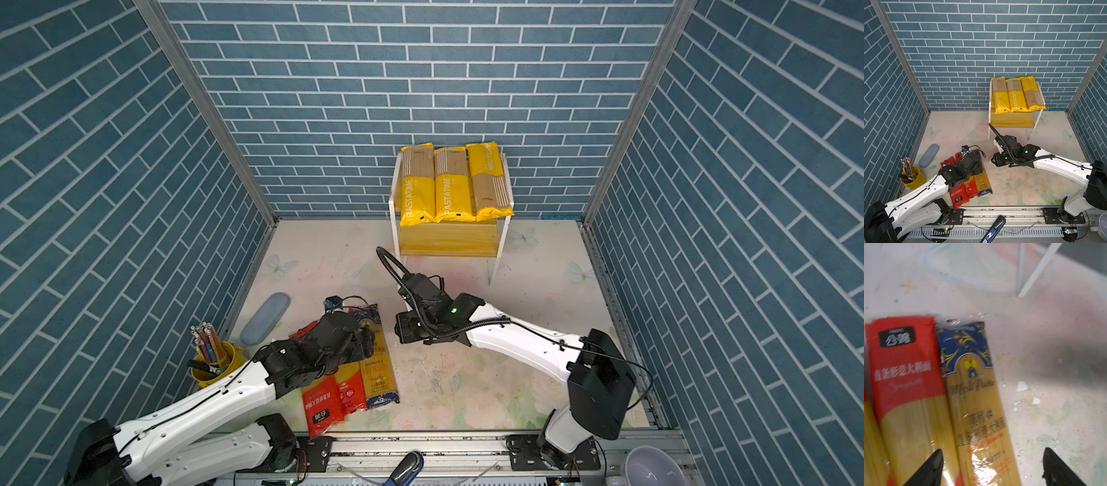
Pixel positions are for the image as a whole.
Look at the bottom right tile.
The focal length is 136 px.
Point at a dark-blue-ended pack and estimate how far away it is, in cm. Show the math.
Pixel: (975, 400)
Edge pixels: (951, 412), (1001, 402)
Span in pixels = √((1001 - 951)² + (412 - 402)²) = 51 px
True span ≈ 6.7 cm
Distance from the camera = focal length × true span / span in pixels = 136 × 6.7 / 51 = 17.9 cm
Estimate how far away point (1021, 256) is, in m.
0.286
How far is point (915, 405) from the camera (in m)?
0.156
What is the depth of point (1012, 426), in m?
0.218
